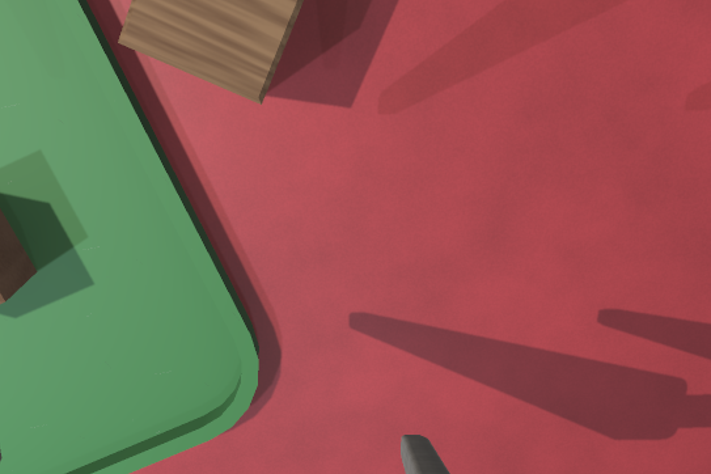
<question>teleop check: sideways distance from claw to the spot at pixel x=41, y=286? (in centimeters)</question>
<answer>From here, 6.5 cm left.</answer>
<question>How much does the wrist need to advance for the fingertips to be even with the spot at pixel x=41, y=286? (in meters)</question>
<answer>0.104 m or so.</answer>
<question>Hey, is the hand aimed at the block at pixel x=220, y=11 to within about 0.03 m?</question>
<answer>No</answer>
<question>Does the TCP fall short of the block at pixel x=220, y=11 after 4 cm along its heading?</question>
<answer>Yes</answer>
